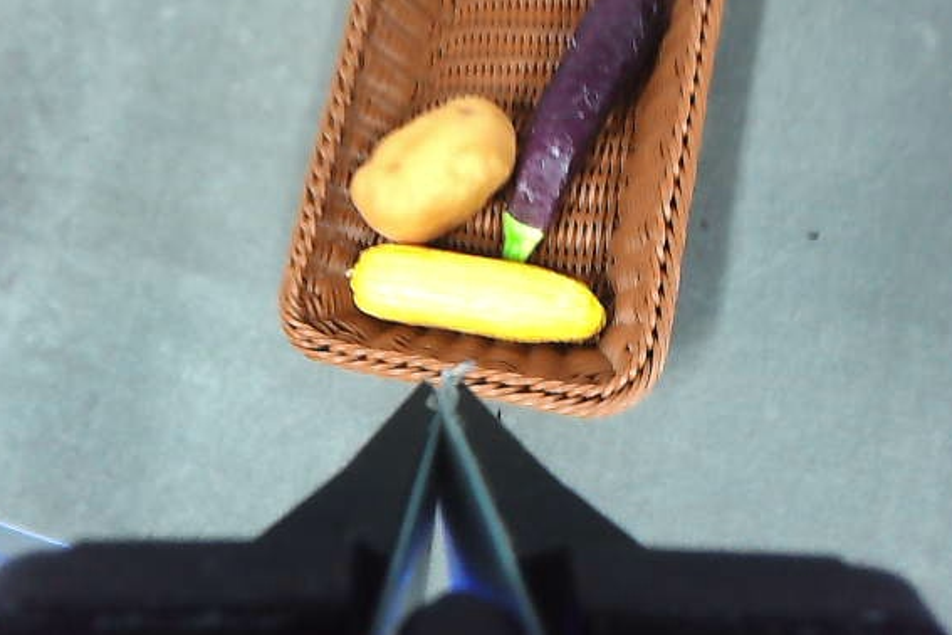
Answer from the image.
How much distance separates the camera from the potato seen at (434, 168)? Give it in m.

0.381

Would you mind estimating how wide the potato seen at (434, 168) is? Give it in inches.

2.3

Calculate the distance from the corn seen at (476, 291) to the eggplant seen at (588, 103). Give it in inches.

4.6

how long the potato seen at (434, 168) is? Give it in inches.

3.6

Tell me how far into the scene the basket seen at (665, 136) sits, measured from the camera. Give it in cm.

37.4

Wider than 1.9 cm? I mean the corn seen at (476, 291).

Yep

